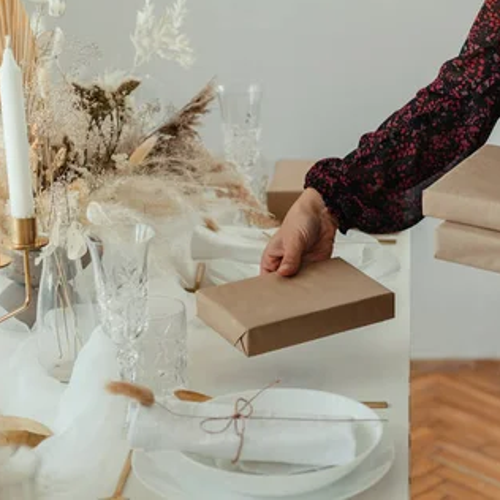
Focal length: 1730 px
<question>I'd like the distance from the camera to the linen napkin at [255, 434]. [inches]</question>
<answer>75.9 in.</answer>
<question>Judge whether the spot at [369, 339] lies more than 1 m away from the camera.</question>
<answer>Yes.</answer>
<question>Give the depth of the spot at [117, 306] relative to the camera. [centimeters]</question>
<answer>209.8 cm.</answer>
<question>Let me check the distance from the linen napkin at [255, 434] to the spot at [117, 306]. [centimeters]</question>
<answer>27.7 cm.</answer>
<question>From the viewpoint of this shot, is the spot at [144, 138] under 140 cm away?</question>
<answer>No.</answer>
